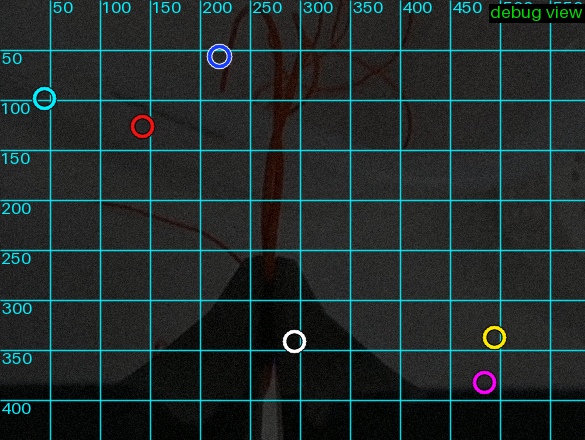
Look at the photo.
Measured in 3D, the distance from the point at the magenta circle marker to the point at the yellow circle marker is 2.4cm.
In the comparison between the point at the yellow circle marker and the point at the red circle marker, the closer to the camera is the point at the red circle marker.
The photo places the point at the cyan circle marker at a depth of 31.0cm.
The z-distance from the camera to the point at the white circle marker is 9.5cm.
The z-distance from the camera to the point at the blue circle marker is 34.6cm.
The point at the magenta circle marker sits 34.3cm from the camera.
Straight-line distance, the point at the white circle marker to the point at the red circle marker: 19.6cm.
